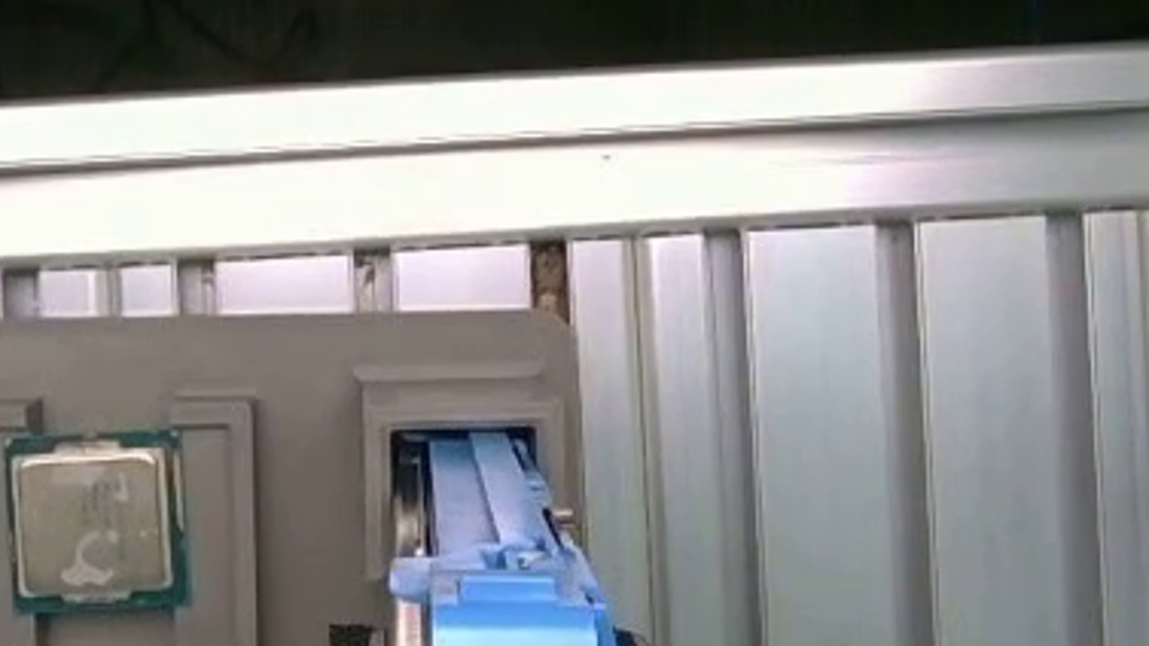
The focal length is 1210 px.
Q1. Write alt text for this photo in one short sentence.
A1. A processor and a blue mechanical part sit at a grey plate on slotted metal profiles.

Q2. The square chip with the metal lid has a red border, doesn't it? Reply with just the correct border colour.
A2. Green

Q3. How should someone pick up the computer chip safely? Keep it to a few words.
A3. By its edges, avoiding the underside contacts.

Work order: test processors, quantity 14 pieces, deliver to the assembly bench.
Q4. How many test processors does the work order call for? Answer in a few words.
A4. 14 pieces

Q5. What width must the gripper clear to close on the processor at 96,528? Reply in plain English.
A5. To fit around the processor at 96,528, the fingers should spread 3.7 centimeters.

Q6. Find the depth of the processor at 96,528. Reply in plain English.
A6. Measured from the camera, the processor at 96,528 is 25.2 centimeters away.

